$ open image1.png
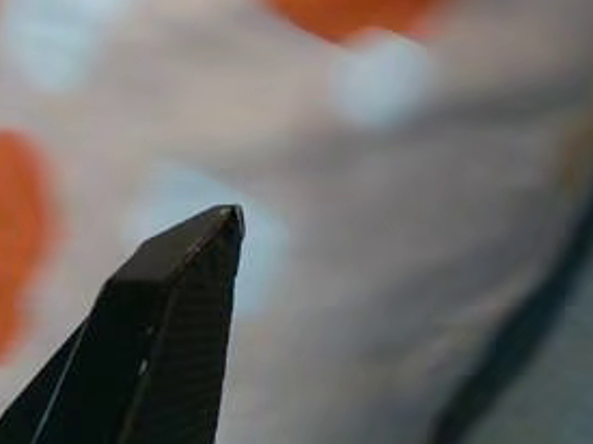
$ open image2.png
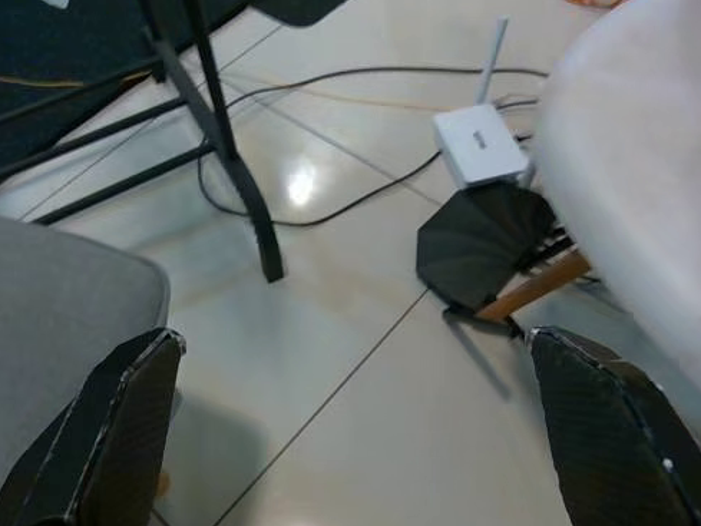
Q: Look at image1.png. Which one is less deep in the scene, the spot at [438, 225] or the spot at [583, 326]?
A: the spot at [438, 225]
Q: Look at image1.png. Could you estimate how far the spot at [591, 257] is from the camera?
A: 9.8 in
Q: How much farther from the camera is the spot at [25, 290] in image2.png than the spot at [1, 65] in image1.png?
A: 5.3 in
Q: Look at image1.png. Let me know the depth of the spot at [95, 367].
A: 3.3 in
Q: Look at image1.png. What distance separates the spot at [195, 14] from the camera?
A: 7.8 in
